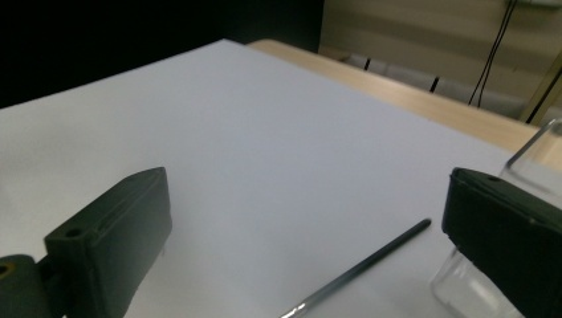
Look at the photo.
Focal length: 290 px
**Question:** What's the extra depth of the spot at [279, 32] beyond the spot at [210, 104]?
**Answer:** 72.6 cm

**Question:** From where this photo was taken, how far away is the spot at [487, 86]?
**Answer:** 120.5 cm

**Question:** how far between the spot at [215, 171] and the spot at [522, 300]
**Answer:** 23.0 cm

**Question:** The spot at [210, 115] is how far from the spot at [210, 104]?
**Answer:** 2.8 cm

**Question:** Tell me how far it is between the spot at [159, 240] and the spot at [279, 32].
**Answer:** 112.4 cm

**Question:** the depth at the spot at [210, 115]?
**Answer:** 33.6 cm

